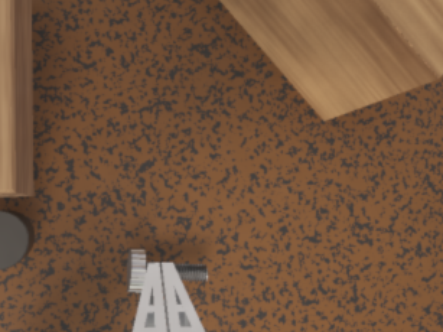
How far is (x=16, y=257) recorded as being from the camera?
0.172 m

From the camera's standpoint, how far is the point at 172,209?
224 mm

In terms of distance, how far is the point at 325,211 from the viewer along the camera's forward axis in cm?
25.8

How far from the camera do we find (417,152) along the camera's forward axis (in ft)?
0.935

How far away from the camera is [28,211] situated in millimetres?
196

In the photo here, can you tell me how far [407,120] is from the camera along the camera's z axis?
285 millimetres
